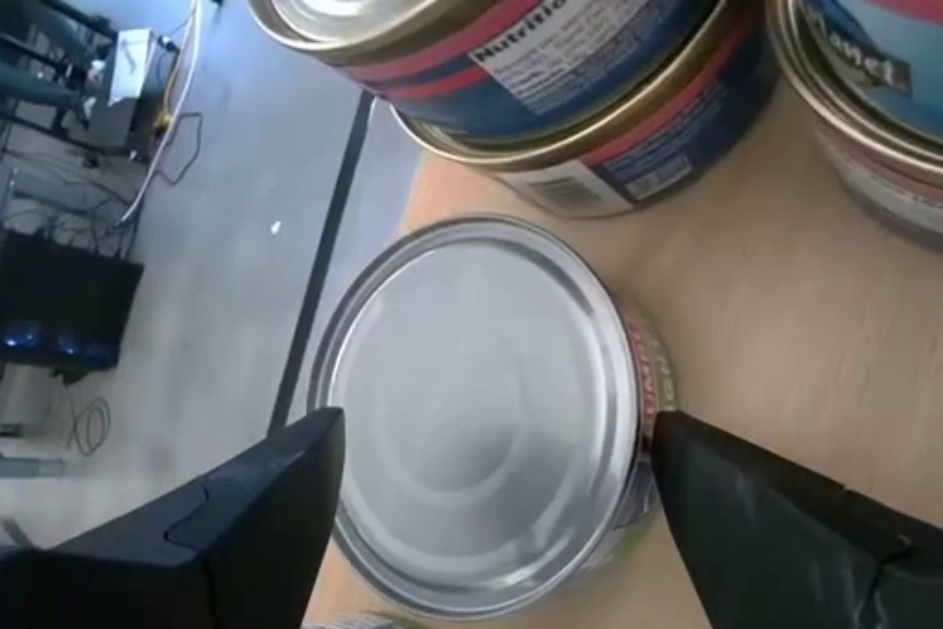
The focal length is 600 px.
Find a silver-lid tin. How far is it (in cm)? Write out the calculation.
Pixel: (486, 434)
Edge pixels: (345, 554), (608, 292)
Apparent span = sqrt((608 - 345)^2 + (554 - 292)^2) = 371 px
True span: about 7.5 cm
Distance from the camera = focal length * true span / apparent span = 600 * 7.5 / 371 = 12.1 cm
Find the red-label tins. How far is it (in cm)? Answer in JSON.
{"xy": [569, 85], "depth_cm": 9.8}
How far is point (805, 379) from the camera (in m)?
0.118
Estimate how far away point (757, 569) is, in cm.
7.7
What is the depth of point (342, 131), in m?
1.710
